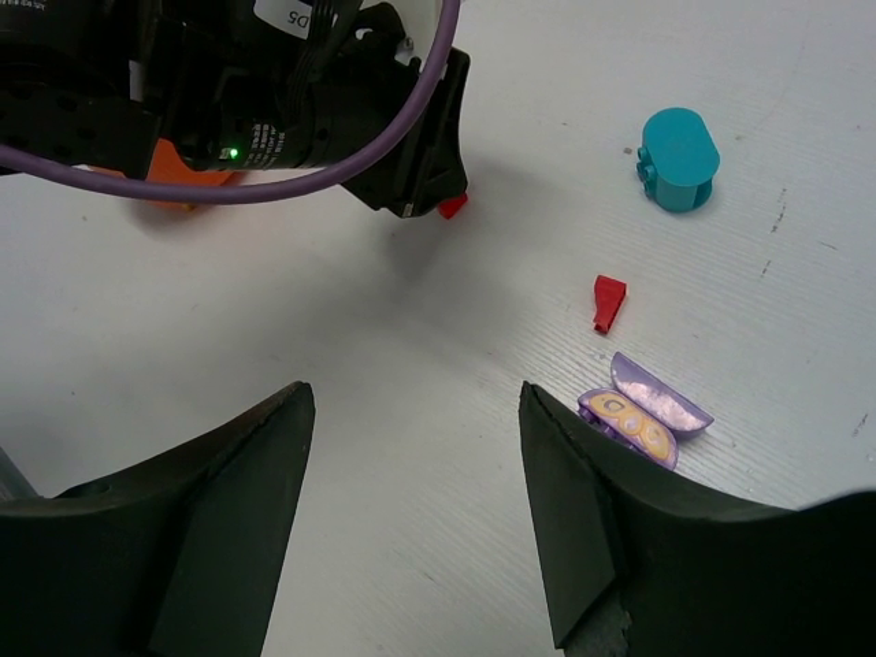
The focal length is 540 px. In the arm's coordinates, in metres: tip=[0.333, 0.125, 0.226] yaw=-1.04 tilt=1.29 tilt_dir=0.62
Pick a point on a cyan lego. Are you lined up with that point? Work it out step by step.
Cyan lego: at (680, 160)
Where the gripper would land if lowered vertically: (524, 487)
Offset right in the picture ≈ 0.117 m
Offset up in the picture ≈ 0.196 m
Picture right, in the arm's axes = (cos(yaw), sin(yaw)) = (cos(-1.04), sin(-1.04)) = (0.506, -0.862)
Picture up, in the arm's axes = (-sin(yaw), cos(yaw)) = (0.862, 0.506)
Move = offset right × picture right + offset up × picture up = 0.117 × (0.506, -0.862) + 0.196 × (0.862, 0.506) = (0.228, -0.002) m
Goal = tip + move = (0.333, 0.125) + (0.228, -0.002) = (0.561, 0.123) m
Distance to move = √(0.228² + (-0.002)²) = 0.228 m
Lined up (within 0.02 m)? 0.228 ≥ 0.02, so no
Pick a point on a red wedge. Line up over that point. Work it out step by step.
Red wedge: at (609, 303)
Where the gripper would land if lowered vertically: (524, 487)
Offset right in the picture ≈ 0.063 m
Offset up in the picture ≈ 0.111 m
Picture right, in the arm's axes = (cos(yaw), sin(yaw)) = (cos(-1.04), sin(-1.04)) = (0.506, -0.862)
Picture up, in the arm's axes = (-sin(yaw), cos(yaw)) = (0.862, 0.506)
Move = offset right × picture right + offset up × picture up = 0.063 × (0.506, -0.862) + 0.111 × (0.862, 0.506) = (0.128, 0.002) m
Goal = tip + move = (0.333, 0.125) + (0.128, 0.002) = (0.461, 0.127) m
Distance to move = √(0.128² + 0.002²) = 0.128 m
Lined up before the move (within 0.02 m)? 0.128 ≥ 0.02, so no
